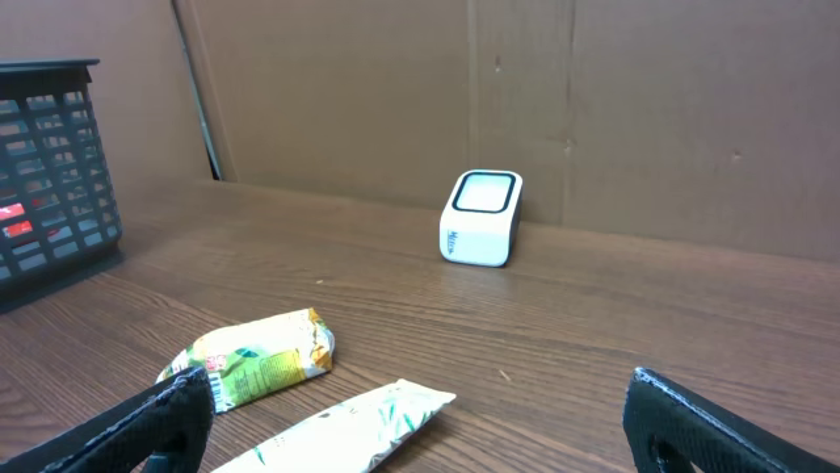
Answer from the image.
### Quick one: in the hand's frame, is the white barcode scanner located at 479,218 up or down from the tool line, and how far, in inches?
5.0 in down

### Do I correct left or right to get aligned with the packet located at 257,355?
left

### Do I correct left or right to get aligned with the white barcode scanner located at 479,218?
right

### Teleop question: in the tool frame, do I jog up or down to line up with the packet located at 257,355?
down

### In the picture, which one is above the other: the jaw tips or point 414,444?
the jaw tips

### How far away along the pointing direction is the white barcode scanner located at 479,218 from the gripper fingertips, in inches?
16.2 in

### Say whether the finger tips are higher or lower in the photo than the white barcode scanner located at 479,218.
lower

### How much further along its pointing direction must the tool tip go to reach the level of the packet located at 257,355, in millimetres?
201 mm

